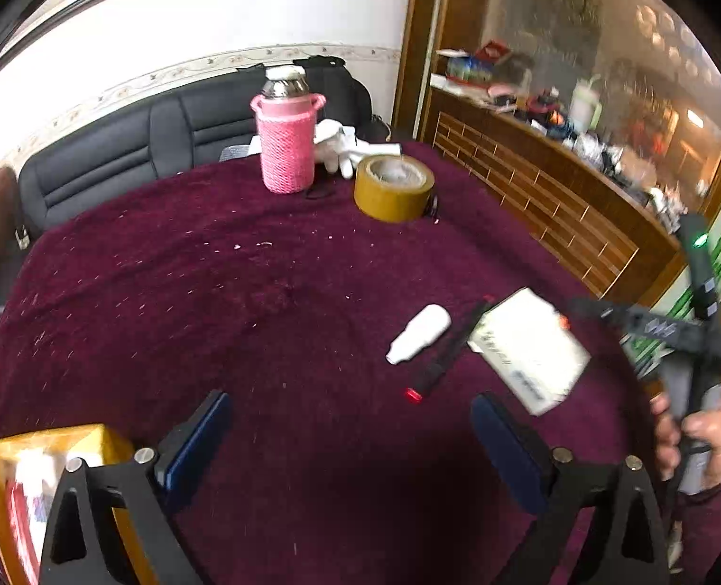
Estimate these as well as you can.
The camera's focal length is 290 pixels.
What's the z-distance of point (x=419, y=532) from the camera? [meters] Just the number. 0.148
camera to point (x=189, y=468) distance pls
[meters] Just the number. 0.064
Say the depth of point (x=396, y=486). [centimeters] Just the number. 17.2
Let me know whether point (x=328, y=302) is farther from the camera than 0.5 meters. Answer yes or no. No.
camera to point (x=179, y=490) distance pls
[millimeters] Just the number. 56
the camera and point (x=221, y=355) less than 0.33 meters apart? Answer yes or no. Yes.
